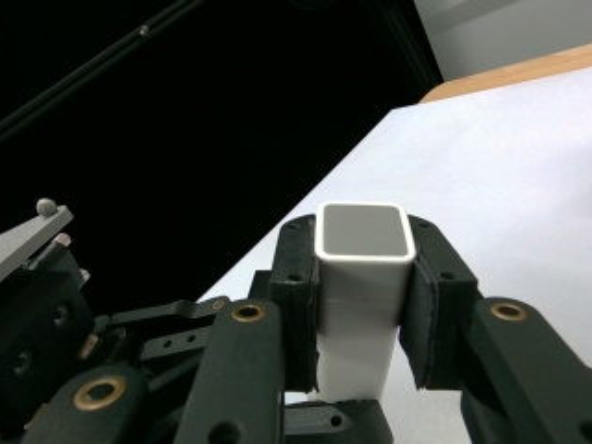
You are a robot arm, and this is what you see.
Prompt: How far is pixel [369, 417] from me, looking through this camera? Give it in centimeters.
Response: 10.3

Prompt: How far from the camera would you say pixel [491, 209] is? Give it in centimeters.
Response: 29.0

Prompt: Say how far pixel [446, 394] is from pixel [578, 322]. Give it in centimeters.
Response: 7.4

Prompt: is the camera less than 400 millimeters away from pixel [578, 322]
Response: yes

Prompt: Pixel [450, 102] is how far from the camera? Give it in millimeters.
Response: 485

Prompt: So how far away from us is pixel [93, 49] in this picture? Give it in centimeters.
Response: 103.8

